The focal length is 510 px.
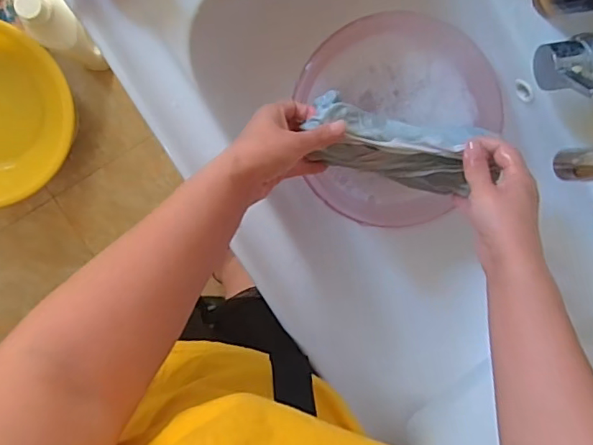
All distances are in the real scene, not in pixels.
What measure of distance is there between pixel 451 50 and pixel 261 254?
1.046ft

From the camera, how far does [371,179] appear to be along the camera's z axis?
2.077 feet

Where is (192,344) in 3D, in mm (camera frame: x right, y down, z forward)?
(-91, 104, 452)

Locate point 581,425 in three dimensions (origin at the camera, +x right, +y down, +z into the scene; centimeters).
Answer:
(18.9, 13.3, 36.5)

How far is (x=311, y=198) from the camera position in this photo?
22.87 inches

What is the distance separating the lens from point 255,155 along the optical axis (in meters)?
0.41

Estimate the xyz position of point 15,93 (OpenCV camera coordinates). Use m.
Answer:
(-0.583, -0.268, 1.004)

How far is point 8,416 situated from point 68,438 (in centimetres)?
3.1

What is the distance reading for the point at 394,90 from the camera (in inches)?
23.56

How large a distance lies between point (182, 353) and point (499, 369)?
0.25m

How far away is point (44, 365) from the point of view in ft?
0.85

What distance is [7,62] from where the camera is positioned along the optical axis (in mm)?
975

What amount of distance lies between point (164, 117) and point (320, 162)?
0.530ft

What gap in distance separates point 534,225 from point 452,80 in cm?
23.1

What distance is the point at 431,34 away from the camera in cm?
57.2

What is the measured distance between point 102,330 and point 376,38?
0.44 m

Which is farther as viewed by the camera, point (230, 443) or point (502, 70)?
point (502, 70)

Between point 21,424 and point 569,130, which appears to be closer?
point 21,424

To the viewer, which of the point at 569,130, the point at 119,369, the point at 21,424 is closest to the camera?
the point at 21,424

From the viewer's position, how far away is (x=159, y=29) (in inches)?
19.00

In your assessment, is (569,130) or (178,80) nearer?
(178,80)

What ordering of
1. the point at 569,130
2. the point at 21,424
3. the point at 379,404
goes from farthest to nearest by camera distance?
the point at 379,404
the point at 569,130
the point at 21,424

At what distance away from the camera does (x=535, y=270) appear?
425mm
